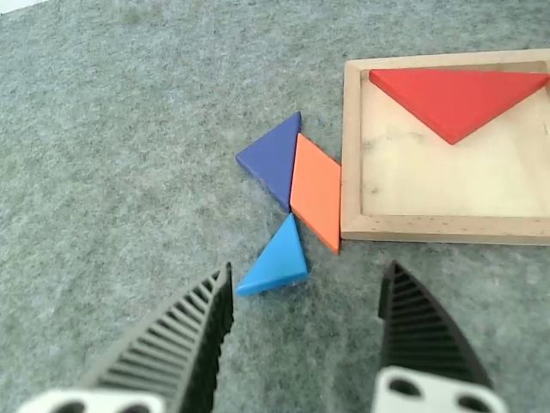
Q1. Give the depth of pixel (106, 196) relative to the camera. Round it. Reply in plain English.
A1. I'd estimate 9 inches.

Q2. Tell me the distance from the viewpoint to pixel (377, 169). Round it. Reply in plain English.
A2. It's about 8 inches away.

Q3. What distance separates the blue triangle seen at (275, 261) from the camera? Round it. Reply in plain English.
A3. I'd estimate 7 inches.

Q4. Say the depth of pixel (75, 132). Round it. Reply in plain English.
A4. Around 10 inches.

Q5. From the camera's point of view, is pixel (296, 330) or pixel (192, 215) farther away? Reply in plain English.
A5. Pixel (192, 215) is further away.

